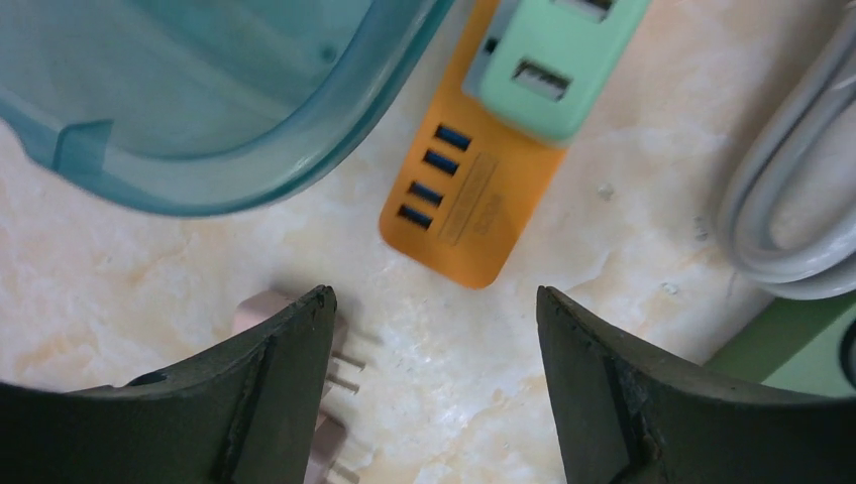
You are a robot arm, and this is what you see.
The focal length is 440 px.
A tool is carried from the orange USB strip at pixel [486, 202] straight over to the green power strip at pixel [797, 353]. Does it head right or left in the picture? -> Right.
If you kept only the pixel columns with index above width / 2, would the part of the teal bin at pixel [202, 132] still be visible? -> No.
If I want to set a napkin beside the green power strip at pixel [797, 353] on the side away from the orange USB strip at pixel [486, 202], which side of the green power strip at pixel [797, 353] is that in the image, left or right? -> Right.
